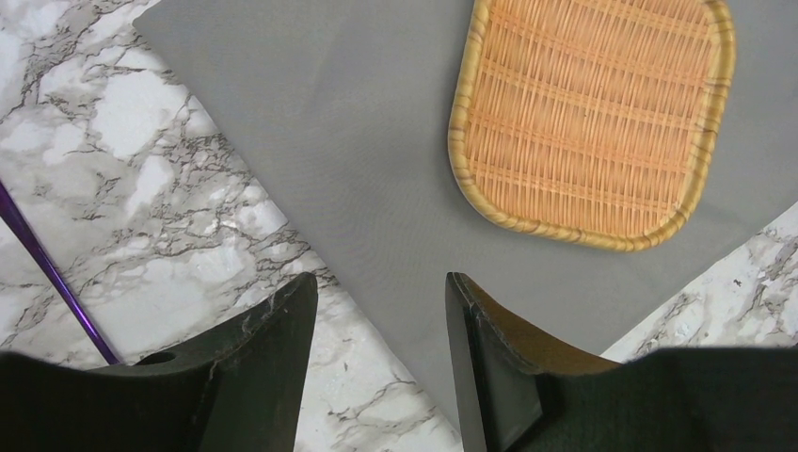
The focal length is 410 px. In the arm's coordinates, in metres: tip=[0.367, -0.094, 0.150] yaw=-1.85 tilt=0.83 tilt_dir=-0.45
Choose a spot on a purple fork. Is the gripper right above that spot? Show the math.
Purple fork: pixel (89, 329)
Where the gripper would land: (355, 249)
Gap right in the picture ≈ -0.162 m
Gap up in the picture ≈ -0.047 m
Picture right, in the arm's axes = (cos(yaw), sin(yaw)) = (cos(-1.85), sin(-1.85)) = (-0.276, -0.961)
Picture up, in the arm's axes = (-sin(yaw), cos(yaw)) = (0.961, -0.276)
Move = gap right × picture right + gap up × picture up = -0.162 × (-0.276, -0.961) + (-0.047) × (0.961, -0.276) = (0.000, 0.169) m
New position = tip + move = (0.367, -0.094) + (0.000, 0.169) = (0.367, 0.075) m
Length of the move = √(0.000² + 0.169²) = 0.169 m
Lined up (within 0.02 m)? 0.169 ≥ 0.02, so no
